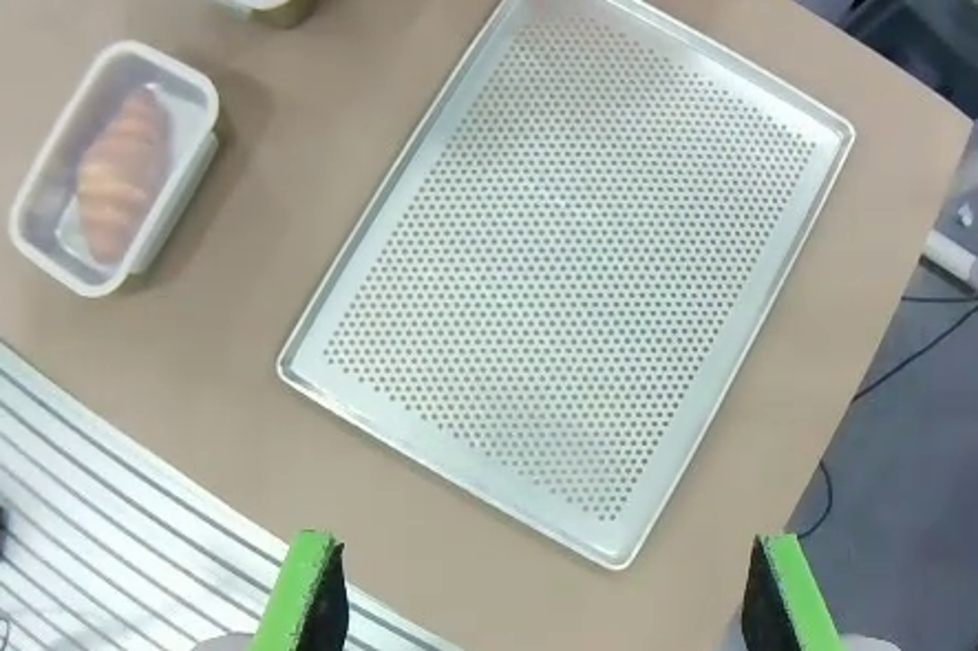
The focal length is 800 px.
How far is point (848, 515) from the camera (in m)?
1.49
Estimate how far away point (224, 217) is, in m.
0.61
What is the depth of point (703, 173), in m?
0.62
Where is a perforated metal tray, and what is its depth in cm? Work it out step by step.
Location: (570, 257)
Edge pixels: (445, 477), (696, 33)
Size in the image = sqrt((696 - 445)^2 + (477 - 33)^2) = 510 px
True size ≈ 40.9 cm
Depth = focal length * true size / size in the image = 800 * 40.9 / 510 = 64.2 cm
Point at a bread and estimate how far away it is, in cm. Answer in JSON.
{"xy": [120, 164], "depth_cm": 57.4}
